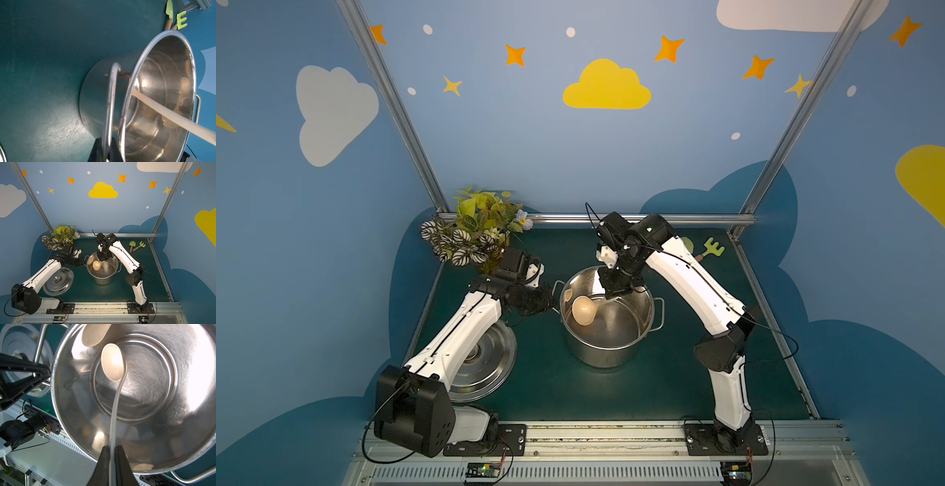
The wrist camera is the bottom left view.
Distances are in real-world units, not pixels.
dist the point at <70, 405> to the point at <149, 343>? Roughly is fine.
It comes to 25 centimeters.
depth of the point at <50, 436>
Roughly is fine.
About 47 centimeters.
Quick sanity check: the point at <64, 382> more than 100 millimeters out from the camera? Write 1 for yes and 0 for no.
1
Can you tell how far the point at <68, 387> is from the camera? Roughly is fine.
I'd estimate 19 centimeters.
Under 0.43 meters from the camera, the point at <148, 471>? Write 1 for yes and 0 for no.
1
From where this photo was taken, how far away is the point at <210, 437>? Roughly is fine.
13 centimeters from the camera.
